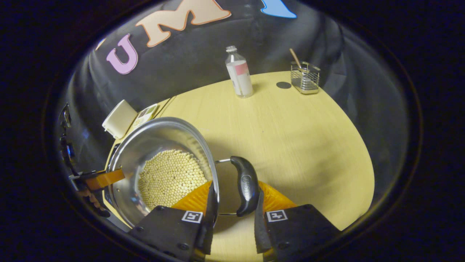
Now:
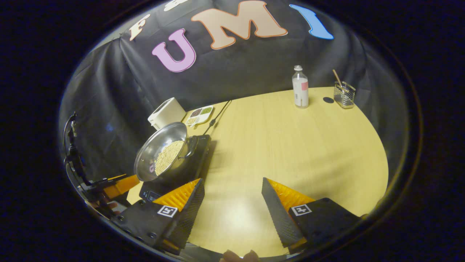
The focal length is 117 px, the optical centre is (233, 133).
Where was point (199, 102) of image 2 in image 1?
[148, 101]
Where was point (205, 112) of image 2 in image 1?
[149, 112]
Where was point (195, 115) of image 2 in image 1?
[142, 115]
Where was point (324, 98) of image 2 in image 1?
[278, 83]
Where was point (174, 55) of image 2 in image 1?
[122, 58]
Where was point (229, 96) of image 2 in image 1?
[175, 91]
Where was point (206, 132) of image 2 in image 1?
hidden
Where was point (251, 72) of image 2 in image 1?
[191, 63]
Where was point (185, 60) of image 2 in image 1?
[130, 62]
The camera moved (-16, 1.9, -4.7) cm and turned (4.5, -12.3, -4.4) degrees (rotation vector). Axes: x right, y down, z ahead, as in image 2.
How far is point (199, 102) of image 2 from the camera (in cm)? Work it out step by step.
Same point in image 1: (148, 101)
Lens distortion: too large to triangulate
Depth ~ 71.7 cm
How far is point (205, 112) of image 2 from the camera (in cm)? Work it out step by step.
Same point in image 1: (149, 112)
Lens distortion: too large to triangulate
Depth ~ 64.4 cm
